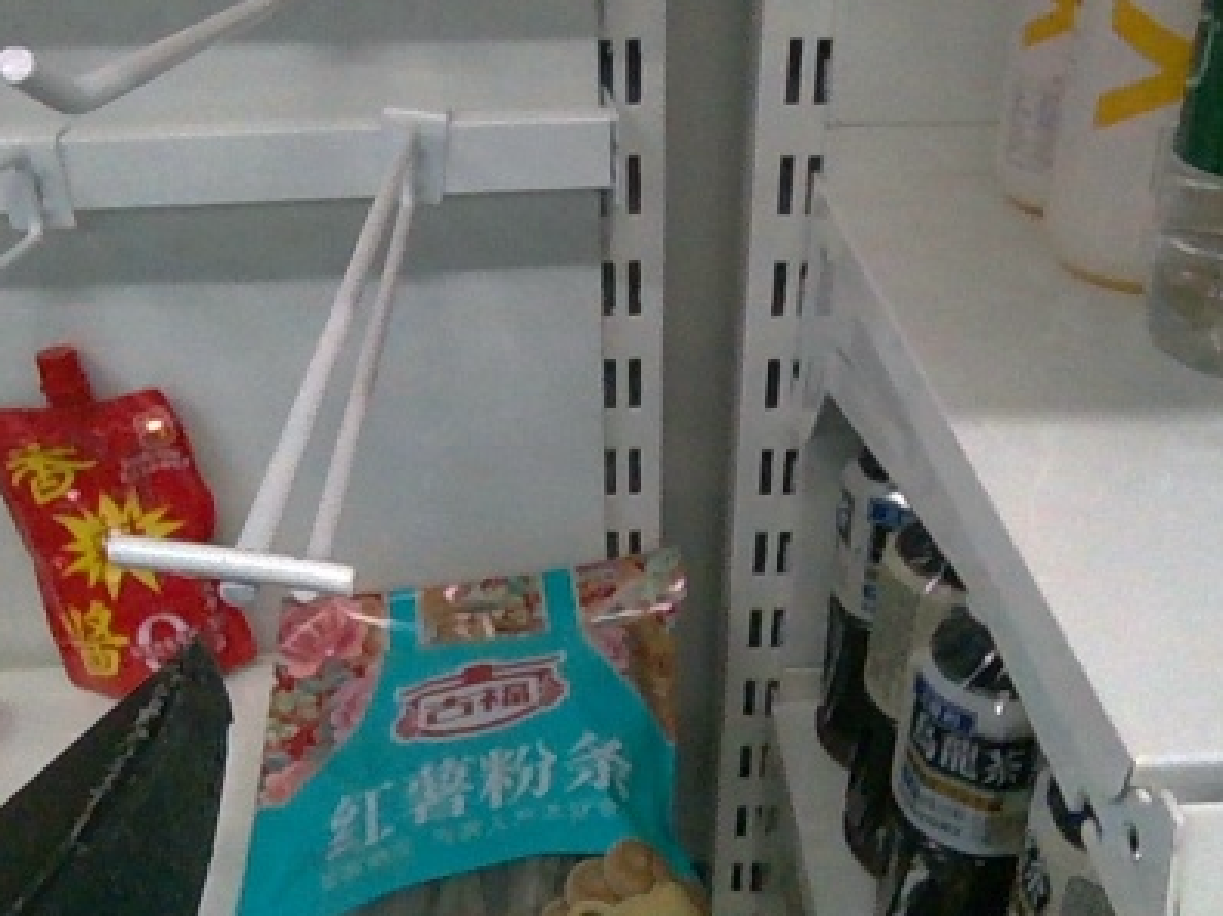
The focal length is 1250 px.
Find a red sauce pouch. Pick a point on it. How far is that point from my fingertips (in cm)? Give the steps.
Where the fingertips would meet: at (733, 707), depth ≈ 10.0 cm
Red sauce pouch: at (85, 471), depth ≈ 56.0 cm
Forward = object depth − fingertip depth = 56.0 − 10.0 = 46.0 cm
Right of the fingertips ≈ -25.2 cm
Down from the fingertips ≈ -0.2 cm
Total distance = √(forward² + right² + down²) = √(46.0² + (-25.2)² + (-0.2)²) = 52.5 cm
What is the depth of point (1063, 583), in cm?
28.9
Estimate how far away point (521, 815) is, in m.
0.473
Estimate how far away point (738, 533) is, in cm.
63.3
